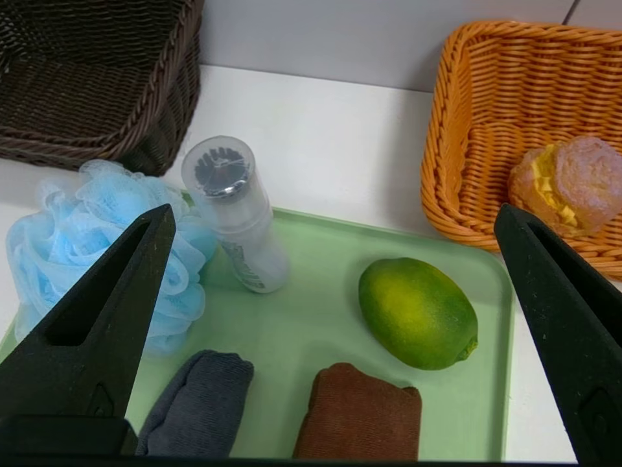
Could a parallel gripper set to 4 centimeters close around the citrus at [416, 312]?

No.

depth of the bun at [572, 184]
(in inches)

11.2 inches.

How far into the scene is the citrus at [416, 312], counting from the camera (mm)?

264 millimeters.

